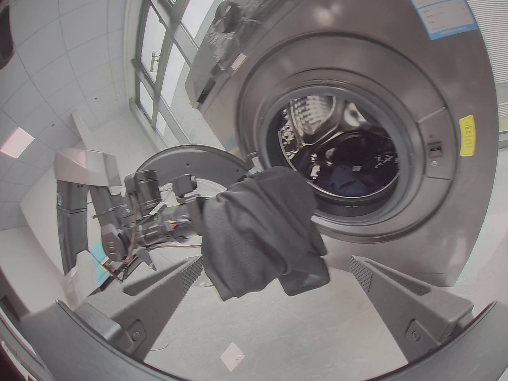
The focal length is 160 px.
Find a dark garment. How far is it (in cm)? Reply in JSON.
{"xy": [261, 235], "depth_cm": 18.1}
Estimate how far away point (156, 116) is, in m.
2.690
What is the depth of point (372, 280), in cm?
6.9
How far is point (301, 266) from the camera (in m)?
0.203
